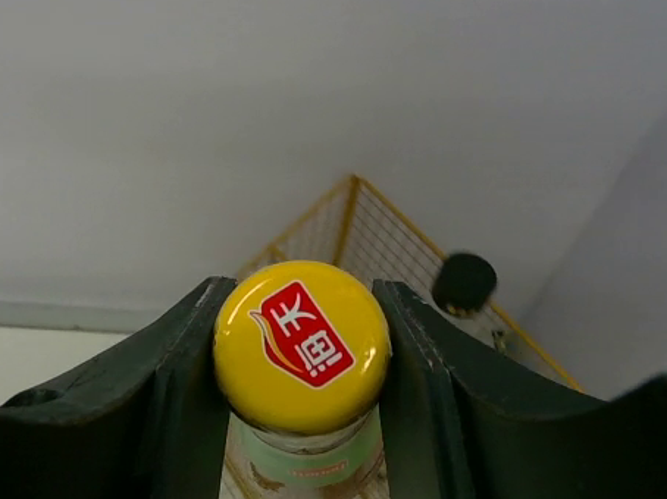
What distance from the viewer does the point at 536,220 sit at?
52.1 cm

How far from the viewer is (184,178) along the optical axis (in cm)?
46.7

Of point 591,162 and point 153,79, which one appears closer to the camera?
point 153,79

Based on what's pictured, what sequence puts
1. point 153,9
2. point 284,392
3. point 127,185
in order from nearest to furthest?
point 284,392 → point 153,9 → point 127,185

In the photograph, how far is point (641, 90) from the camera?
0.415 meters

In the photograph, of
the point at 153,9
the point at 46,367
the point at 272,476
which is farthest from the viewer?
the point at 46,367

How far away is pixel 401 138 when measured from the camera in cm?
44.3

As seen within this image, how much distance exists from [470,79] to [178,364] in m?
0.364

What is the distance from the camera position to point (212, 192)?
0.481 metres

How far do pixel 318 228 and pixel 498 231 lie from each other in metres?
0.164

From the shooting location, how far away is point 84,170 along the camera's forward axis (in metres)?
0.455

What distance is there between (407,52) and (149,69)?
17.7 centimetres

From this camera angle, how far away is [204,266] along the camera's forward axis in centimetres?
55.6

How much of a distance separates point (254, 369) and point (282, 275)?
0.025 metres

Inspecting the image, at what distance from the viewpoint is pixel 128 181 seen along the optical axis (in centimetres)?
46.6

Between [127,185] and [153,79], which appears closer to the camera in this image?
[153,79]

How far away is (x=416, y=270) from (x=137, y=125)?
0.278 meters

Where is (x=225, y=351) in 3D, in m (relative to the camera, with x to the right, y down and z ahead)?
(-0.017, 0.016, 0.093)

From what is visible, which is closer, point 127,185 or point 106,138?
point 106,138

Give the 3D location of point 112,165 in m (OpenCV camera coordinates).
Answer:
(-0.178, -0.068, 0.452)

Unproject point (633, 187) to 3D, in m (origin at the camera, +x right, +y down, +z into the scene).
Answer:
(0.235, -0.049, 0.461)

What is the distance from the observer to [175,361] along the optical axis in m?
0.088

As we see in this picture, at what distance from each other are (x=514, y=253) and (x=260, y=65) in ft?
1.004
